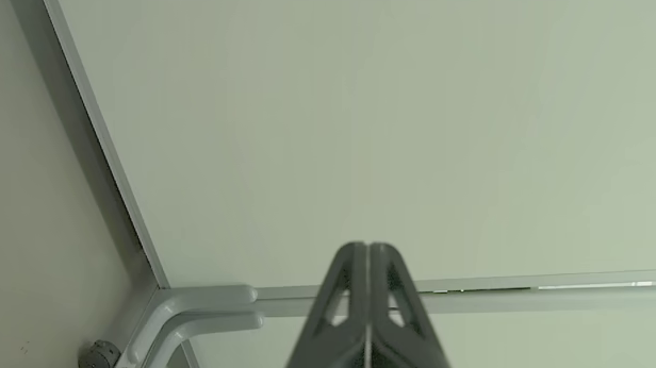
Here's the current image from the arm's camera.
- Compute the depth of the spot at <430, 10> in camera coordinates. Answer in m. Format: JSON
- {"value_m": 0.674}
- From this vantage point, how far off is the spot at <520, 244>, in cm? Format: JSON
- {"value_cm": 84.2}
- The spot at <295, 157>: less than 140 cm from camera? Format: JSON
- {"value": true}
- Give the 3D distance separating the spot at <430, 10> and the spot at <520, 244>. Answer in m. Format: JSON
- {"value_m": 0.404}
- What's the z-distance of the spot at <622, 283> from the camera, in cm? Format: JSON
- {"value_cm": 86.1}
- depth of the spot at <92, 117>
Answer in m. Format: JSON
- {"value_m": 0.795}
